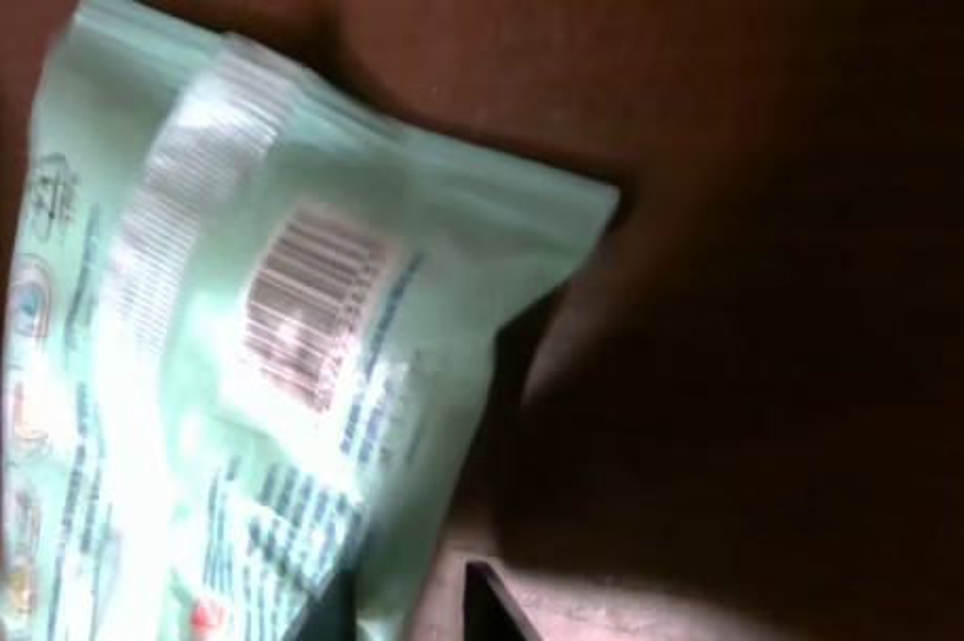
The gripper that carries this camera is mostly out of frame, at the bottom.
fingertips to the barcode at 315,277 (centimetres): 0.9 left / 4.8 up / 0.7 forward
